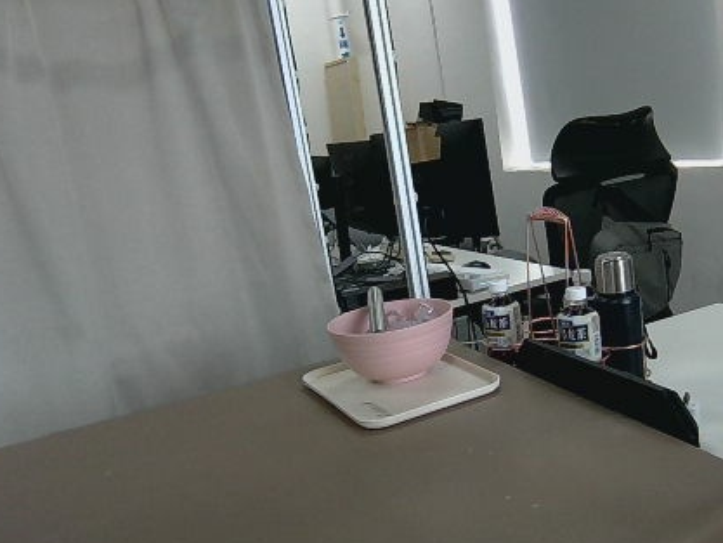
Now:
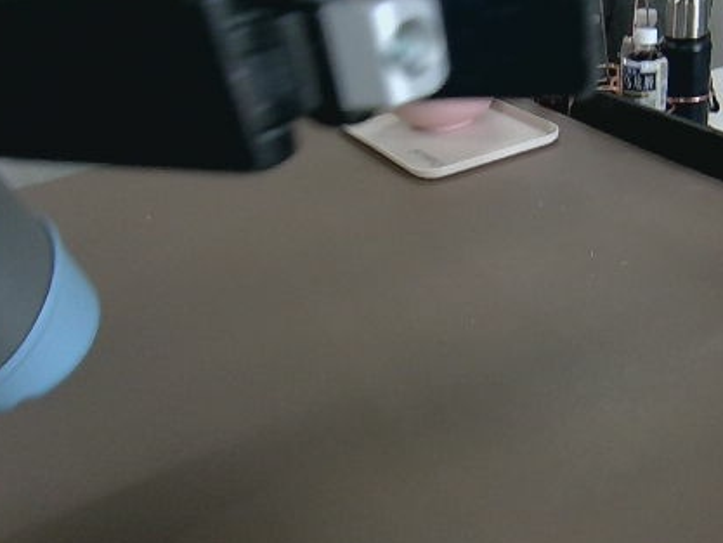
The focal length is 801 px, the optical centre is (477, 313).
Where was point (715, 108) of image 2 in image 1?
[653, 354]
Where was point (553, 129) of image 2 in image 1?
[495, 379]
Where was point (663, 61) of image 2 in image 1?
[593, 315]
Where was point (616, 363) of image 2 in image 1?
out of view
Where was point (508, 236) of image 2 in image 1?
[434, 482]
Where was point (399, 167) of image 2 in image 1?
[348, 418]
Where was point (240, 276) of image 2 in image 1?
[175, 528]
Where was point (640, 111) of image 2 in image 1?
[572, 361]
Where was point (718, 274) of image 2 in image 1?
[621, 514]
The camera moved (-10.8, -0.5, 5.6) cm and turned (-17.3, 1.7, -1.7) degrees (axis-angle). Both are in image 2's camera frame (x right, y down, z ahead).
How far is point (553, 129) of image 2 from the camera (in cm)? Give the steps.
Same point in image 1: (495, 379)
Lens distortion: small
Corrected for the turn = (495, 379) rotated by (17.3, -1.7, 1.7) degrees = (473, 134)
Parallax in x = 473 − 553 = -80 px
Pixels from centre = 473 − 477 = -4 px
Depth = (focal length × move right − pixels from centre × move ahead) / parallax = (801 × (-10.8) − (-4) × 5.6) / (-80) = (-8650.8 − (-22.4)) / (-80) = -8628.4 / (-80) = 107.9 cm
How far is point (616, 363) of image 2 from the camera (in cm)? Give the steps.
Same point in image 1: out of view, so can't triangulate
Estimated depth ≈ 63.1 cm
